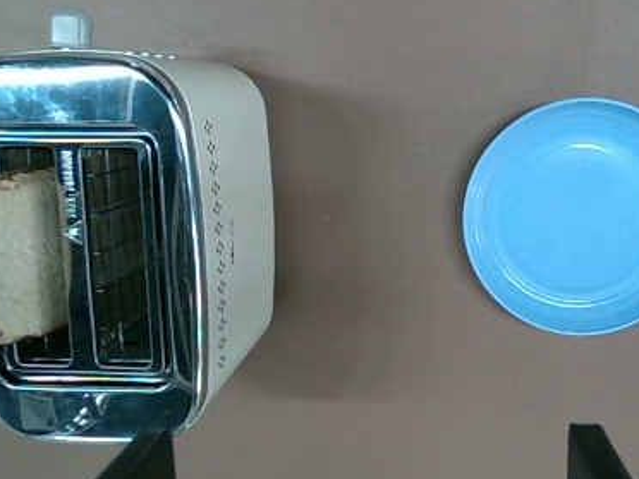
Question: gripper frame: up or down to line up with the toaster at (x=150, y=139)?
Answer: up

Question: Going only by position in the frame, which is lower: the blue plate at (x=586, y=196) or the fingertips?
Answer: the fingertips

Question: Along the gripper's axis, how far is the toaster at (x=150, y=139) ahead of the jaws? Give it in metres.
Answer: 0.23

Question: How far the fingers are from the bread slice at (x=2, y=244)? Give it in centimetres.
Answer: 32

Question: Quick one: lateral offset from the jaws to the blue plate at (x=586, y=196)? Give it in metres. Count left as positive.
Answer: -0.15

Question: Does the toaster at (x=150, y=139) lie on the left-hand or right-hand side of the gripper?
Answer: left

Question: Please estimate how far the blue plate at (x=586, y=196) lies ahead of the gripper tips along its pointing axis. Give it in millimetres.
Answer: 396

